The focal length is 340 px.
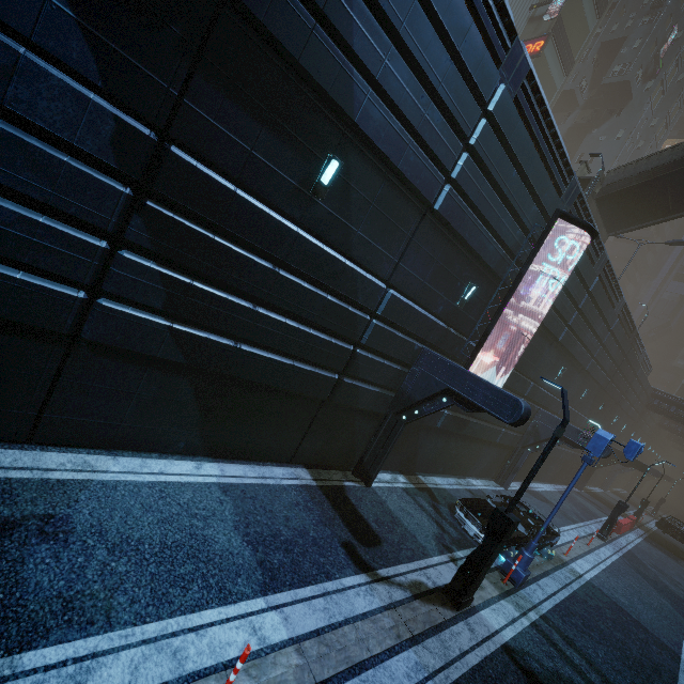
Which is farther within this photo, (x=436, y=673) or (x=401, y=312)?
(x=401, y=312)

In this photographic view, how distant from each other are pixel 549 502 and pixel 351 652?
69.3ft

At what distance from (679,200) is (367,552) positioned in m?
25.9

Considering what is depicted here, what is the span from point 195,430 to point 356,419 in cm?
500

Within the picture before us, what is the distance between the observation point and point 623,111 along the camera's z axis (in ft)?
134

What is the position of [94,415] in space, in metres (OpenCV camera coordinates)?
(-4.83, 1.43, 6.67)

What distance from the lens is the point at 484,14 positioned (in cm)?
822

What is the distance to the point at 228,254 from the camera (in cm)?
668

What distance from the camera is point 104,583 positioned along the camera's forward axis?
4.77 metres

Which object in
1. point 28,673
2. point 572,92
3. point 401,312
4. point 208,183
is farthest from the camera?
point 572,92

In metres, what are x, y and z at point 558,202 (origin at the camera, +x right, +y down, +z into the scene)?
(7.76, -5.00, 12.26)

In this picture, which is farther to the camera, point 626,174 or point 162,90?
point 626,174

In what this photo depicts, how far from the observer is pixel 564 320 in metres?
16.5

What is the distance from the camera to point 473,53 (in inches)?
314

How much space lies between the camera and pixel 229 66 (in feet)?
18.7

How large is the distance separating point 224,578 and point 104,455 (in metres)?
3.50

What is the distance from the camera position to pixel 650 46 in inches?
1507

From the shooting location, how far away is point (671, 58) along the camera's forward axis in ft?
128

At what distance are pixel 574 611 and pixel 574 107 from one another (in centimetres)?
5789

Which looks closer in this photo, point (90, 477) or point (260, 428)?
point (90, 477)

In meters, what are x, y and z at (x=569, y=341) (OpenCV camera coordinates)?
(11.80, -0.03, 17.77)

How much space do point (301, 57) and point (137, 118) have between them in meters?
3.01

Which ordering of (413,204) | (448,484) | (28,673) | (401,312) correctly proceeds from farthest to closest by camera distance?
(448,484)
(401,312)
(413,204)
(28,673)
